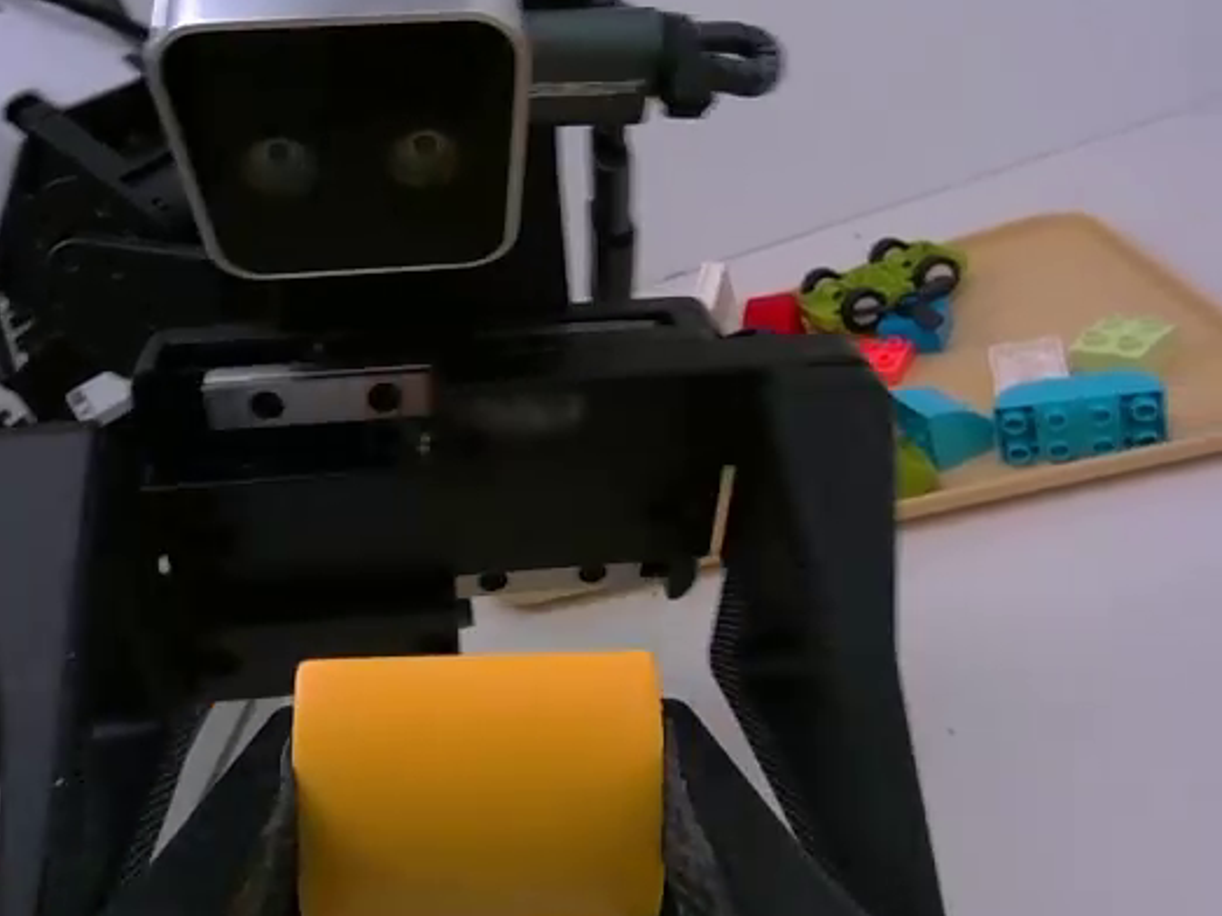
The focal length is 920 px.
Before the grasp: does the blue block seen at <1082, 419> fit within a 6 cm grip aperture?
Yep
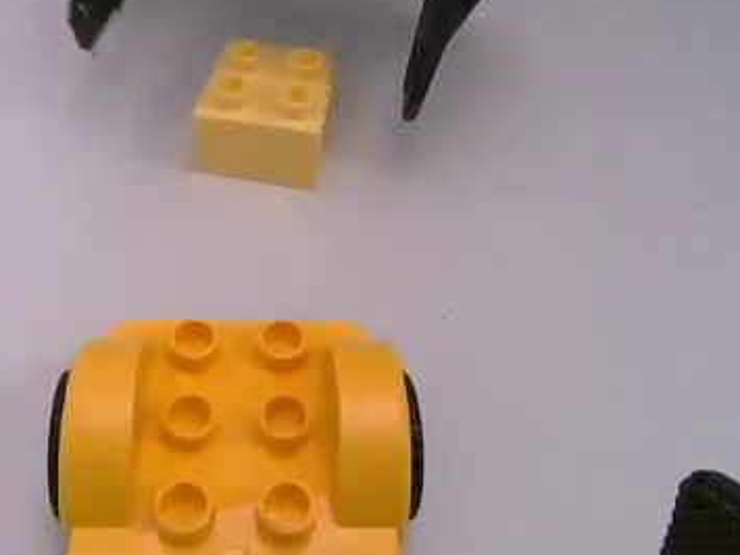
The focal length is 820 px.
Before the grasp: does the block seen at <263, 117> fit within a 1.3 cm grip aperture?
Nope
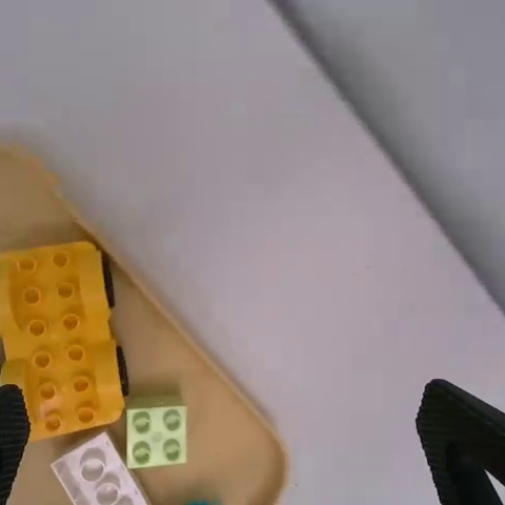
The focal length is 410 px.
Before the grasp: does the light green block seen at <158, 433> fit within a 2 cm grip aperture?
Nope
